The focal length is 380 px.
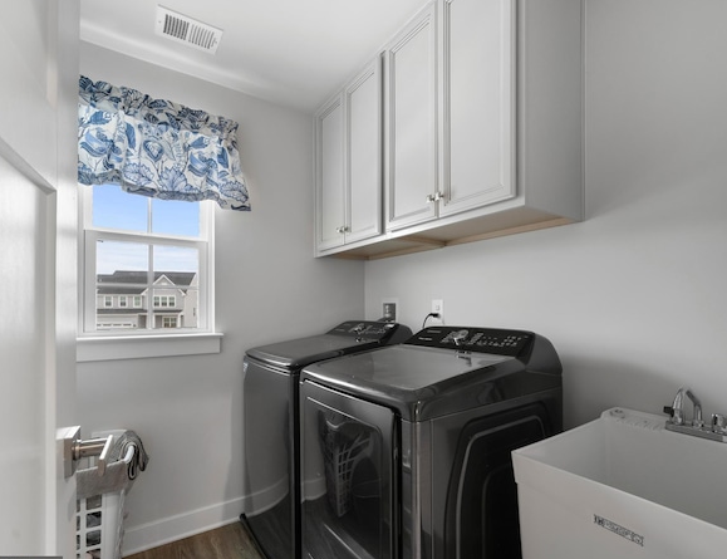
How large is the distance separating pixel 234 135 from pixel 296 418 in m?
1.63

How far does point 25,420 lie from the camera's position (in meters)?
0.48

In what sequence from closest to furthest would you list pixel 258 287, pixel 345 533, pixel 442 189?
pixel 345 533, pixel 442 189, pixel 258 287

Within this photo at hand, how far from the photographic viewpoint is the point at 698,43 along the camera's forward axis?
1228 mm

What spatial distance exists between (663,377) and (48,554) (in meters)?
1.66

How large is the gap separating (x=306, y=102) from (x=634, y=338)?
7.26 ft

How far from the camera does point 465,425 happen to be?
1.15 m

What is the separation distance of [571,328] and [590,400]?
11.1 inches

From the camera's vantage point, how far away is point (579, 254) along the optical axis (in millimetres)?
1515

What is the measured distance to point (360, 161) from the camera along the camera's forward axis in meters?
2.10

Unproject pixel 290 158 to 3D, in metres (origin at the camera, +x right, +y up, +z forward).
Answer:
(-0.48, 0.80, 2.52)

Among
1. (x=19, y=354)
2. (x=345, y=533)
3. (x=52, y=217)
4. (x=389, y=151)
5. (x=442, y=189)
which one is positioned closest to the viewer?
(x=19, y=354)

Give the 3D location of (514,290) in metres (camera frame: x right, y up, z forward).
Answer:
(0.70, -0.05, 1.75)

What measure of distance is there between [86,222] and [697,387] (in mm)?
2693

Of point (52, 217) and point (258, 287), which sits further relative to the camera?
point (258, 287)

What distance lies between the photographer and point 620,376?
1.40 m

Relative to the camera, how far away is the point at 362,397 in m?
1.25

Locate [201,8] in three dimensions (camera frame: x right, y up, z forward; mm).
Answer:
(-721, 1209, 1688)

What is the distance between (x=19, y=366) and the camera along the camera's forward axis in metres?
0.46

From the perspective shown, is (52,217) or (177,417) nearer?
(52,217)

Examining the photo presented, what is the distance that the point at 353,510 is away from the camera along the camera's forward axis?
1.28 m

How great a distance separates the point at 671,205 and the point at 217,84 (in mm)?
2337
